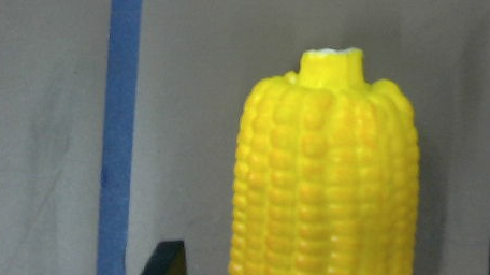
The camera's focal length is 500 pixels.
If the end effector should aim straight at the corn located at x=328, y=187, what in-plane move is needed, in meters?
Left: 0.004m and up: 0.033m.
